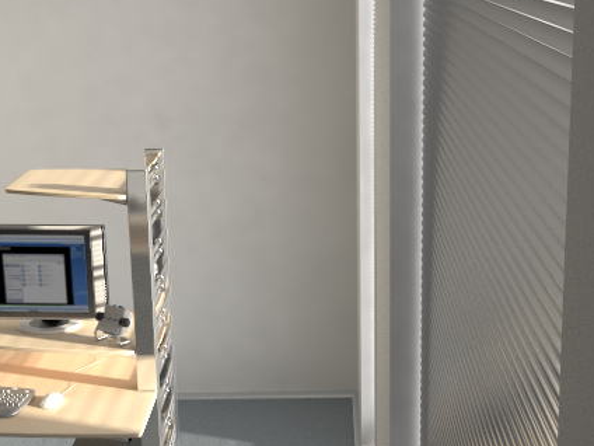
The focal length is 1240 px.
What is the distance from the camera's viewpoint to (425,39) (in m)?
2.58

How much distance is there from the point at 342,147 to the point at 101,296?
1.91 meters

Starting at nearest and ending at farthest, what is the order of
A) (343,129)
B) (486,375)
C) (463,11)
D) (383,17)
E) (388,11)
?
(486,375)
(463,11)
(388,11)
(383,17)
(343,129)

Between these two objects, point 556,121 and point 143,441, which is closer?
point 556,121

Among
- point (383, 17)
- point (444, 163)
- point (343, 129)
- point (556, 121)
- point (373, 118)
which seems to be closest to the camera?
point (556, 121)

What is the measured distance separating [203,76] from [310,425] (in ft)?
5.98

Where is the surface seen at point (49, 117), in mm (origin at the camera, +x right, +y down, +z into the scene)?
(-1235, -526, 6320)

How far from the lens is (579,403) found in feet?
2.06

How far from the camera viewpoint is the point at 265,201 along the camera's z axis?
21.0 ft

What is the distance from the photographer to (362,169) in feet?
18.1

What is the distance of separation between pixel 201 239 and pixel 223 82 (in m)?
0.81

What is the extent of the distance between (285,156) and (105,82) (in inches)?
37.9

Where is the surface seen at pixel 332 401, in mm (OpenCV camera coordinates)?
(189, 944, 6523)

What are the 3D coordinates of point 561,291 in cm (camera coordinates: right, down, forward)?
(22, 6, 104)

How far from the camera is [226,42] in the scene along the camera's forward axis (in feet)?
20.4

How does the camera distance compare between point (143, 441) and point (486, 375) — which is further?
point (143, 441)

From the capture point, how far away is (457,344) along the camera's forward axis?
1924 mm

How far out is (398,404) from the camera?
2802mm

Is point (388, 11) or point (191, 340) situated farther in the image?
point (191, 340)

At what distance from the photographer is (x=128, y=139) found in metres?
6.34

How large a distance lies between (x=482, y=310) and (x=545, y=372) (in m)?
0.48

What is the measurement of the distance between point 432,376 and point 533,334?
1.25 metres

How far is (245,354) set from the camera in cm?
657
